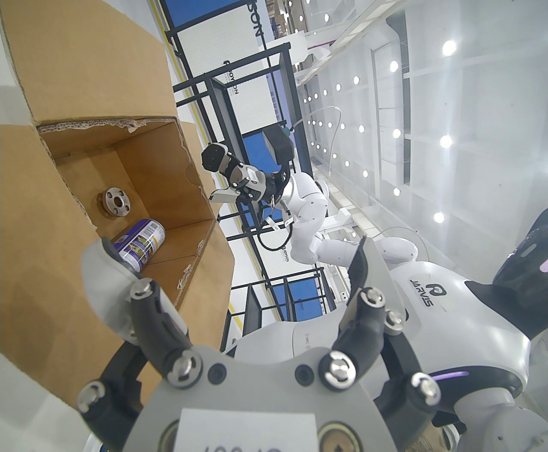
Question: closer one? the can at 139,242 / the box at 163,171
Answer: can

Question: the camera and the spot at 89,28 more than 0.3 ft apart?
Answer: yes

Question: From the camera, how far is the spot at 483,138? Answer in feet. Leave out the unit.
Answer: 10.5

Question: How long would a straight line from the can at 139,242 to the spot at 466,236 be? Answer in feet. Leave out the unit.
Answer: 18.5

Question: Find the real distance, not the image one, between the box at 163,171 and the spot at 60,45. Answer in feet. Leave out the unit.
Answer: 1.0

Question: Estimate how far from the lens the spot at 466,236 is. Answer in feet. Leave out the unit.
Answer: 12.8

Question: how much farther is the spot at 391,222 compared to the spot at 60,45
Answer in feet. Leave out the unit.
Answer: 17.2

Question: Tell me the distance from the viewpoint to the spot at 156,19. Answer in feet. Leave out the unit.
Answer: 7.1

